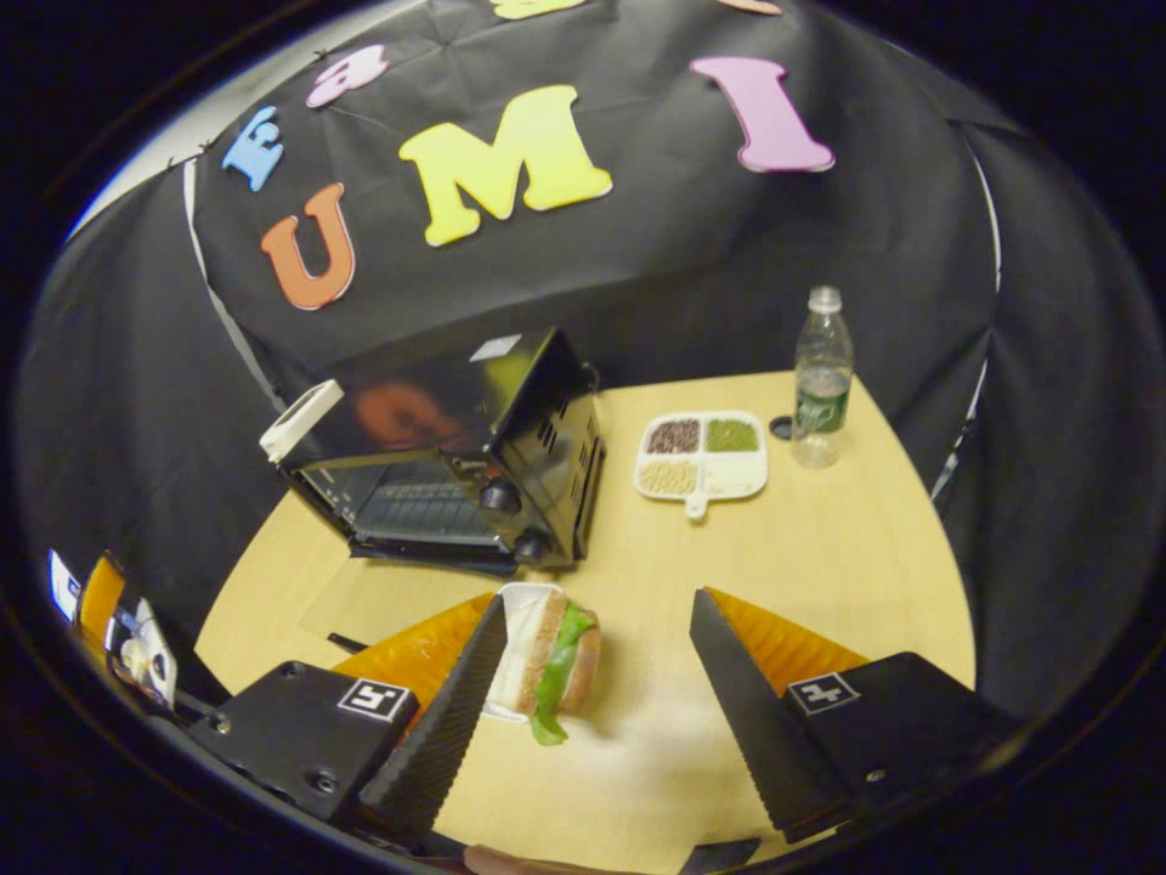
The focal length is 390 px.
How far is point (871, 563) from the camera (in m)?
0.286
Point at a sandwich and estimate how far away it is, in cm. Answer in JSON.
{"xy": [542, 682], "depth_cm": 20.6}
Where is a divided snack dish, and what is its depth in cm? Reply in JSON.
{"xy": [688, 472], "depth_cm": 44.9}
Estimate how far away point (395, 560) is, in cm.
46.8
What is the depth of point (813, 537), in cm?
33.5
